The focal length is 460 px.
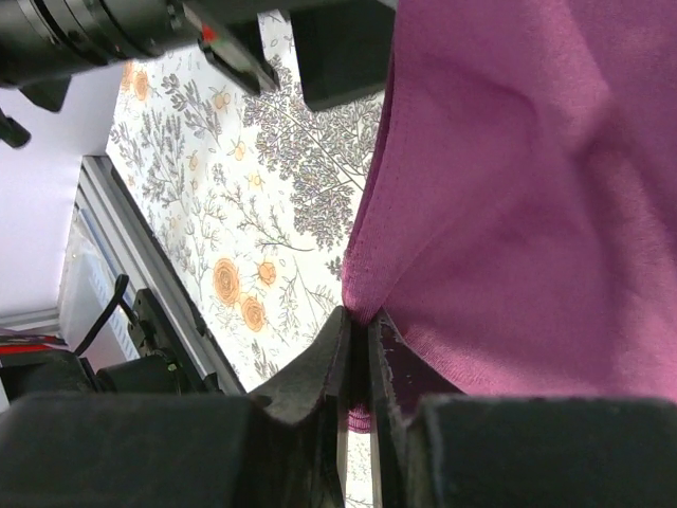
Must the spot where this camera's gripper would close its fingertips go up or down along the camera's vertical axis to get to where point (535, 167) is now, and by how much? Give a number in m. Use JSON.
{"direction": "up", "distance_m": 0.054}

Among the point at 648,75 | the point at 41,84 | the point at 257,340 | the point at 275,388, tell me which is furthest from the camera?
the point at 257,340

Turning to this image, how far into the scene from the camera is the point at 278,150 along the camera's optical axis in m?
0.318

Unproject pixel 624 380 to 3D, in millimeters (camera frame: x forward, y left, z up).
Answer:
(168, -110, -49)

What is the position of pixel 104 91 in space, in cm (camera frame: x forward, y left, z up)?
(52.7, 26.3, 18.2)

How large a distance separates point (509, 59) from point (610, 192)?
65 millimetres

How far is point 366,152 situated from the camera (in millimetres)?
263

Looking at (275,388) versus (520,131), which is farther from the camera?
(520,131)

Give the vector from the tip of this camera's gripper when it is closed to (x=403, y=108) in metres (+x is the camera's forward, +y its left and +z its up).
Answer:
(0.005, -0.015, 0.069)

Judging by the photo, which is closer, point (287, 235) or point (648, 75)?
point (648, 75)

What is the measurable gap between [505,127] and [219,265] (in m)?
0.273

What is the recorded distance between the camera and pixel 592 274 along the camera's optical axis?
172 millimetres

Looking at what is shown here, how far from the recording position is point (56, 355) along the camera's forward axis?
0.381m

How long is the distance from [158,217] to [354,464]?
0.406 metres

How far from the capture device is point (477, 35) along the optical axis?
17.0 cm

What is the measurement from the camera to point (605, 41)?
0.540 ft

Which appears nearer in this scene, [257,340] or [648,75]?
[648,75]

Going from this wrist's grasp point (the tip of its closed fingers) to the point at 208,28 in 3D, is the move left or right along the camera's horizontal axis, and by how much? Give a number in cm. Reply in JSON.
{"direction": "left", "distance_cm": 4.9}

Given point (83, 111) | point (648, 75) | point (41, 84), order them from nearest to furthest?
point (648, 75), point (41, 84), point (83, 111)

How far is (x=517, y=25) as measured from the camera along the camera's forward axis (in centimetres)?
17.1

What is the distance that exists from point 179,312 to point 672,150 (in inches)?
16.15

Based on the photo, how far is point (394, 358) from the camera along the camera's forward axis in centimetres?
9.6

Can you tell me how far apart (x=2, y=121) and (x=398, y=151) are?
163 millimetres

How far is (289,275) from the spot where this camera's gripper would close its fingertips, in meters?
0.180

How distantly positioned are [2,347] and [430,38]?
714 mm

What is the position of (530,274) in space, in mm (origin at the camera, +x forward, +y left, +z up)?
(173, -74, -8)

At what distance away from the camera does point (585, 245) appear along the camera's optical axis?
0.173 metres
